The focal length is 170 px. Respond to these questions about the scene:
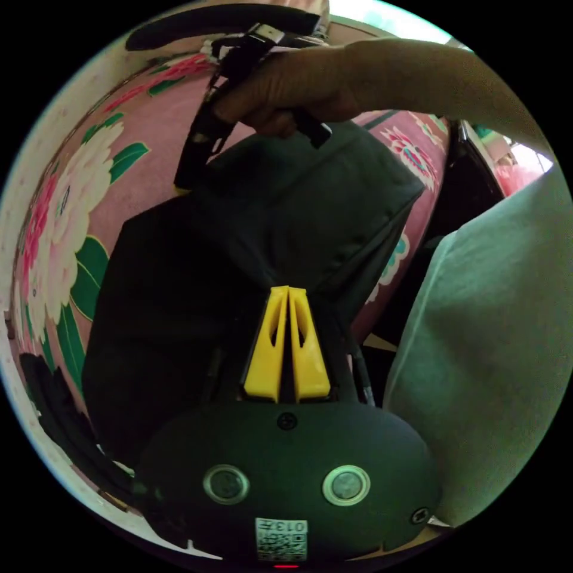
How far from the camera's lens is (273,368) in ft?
0.227

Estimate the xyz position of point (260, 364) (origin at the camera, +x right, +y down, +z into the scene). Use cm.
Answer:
(-1.3, 3.3, 7.1)

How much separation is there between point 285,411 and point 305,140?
28.4 centimetres

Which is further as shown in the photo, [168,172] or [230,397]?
[168,172]

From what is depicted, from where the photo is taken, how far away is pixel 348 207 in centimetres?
17.8

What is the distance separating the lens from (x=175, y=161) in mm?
188

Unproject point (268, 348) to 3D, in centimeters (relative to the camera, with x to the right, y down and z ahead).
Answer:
(-1.0, 2.8, 7.8)

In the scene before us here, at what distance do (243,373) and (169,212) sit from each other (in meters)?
0.216

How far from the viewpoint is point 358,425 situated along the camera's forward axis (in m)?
0.042

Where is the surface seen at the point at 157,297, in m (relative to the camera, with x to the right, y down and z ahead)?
(-0.156, 0.008, 0.162)

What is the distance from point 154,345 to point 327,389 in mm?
201

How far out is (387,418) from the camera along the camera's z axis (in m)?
0.043

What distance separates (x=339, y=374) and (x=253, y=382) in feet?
0.121

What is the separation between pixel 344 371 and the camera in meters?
0.067

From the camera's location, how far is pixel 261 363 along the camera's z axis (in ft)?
0.234

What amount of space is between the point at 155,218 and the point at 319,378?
25.3 cm

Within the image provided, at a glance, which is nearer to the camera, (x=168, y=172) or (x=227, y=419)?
(x=227, y=419)

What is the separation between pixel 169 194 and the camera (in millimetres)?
185

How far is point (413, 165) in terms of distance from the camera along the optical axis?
264mm

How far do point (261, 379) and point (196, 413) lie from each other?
3.0cm

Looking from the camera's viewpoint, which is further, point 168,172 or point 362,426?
point 168,172
